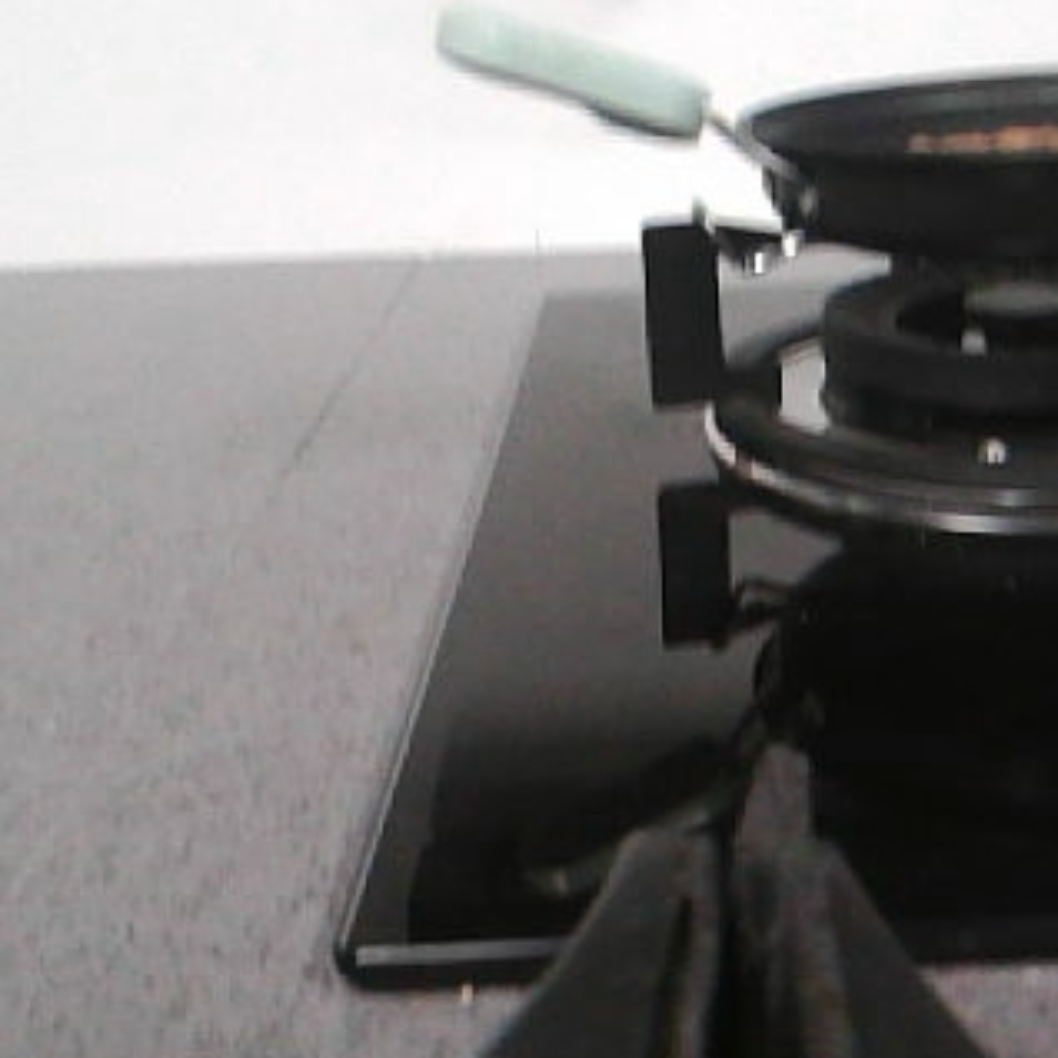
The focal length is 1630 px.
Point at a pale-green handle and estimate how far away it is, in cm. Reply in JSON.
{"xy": [623, 88], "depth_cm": 37.4}
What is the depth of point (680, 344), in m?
0.436
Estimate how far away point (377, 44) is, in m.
0.683
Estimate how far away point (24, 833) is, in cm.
29.2
